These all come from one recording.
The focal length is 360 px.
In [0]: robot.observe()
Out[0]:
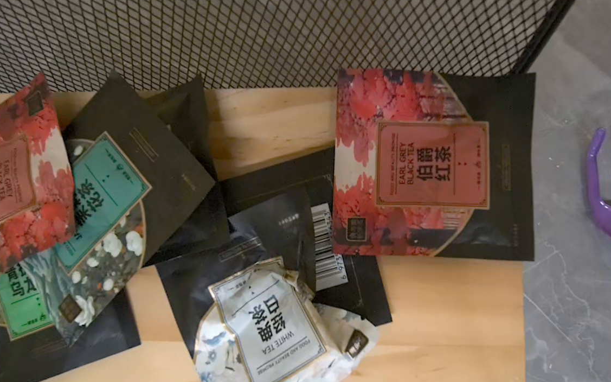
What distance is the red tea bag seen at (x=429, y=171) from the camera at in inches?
6.6
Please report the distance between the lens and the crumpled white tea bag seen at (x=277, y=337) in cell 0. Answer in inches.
5.9
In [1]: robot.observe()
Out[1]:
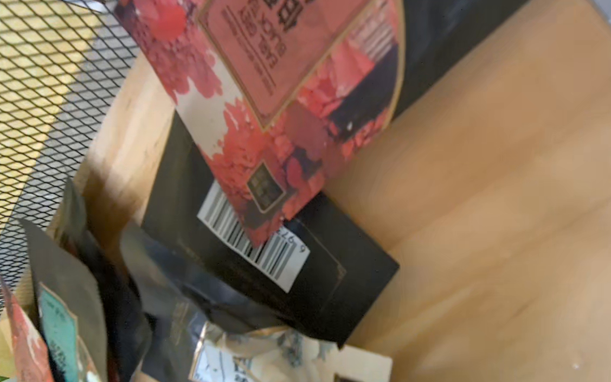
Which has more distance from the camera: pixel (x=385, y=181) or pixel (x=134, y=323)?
pixel (x=134, y=323)
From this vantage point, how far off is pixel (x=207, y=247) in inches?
4.6
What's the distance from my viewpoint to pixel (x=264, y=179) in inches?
4.0
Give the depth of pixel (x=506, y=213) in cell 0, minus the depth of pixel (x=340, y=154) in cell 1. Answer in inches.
2.8
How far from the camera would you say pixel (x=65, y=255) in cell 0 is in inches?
6.5
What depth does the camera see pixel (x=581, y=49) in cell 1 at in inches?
2.8
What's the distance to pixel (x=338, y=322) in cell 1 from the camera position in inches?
3.8
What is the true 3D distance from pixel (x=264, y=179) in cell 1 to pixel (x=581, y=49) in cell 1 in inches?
2.9
